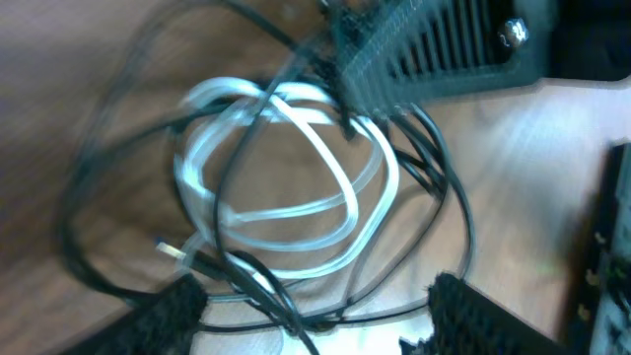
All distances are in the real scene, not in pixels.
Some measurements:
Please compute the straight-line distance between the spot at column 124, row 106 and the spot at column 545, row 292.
Roughly 44.0 centimetres.
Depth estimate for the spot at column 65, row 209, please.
Roughly 22.0 centimetres.
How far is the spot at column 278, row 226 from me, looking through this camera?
Roughly 26.4 centimetres.
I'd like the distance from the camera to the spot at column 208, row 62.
Roughly 28.3 centimetres.
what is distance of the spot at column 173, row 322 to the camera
Roughly 7.4 centimetres.
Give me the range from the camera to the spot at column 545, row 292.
Roughly 33.5 centimetres.
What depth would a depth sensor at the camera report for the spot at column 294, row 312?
Roughly 25.0 centimetres.
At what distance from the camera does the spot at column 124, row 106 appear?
Roughly 25.0 centimetres.
